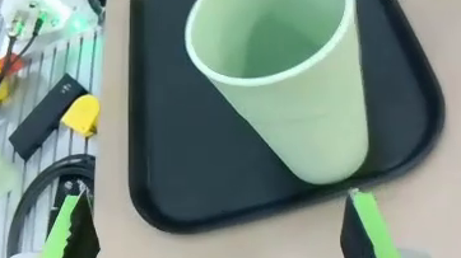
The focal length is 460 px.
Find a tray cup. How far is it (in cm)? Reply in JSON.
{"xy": [289, 79], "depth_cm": 20.2}
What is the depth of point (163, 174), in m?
0.388
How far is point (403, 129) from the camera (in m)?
0.322
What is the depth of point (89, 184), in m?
0.594
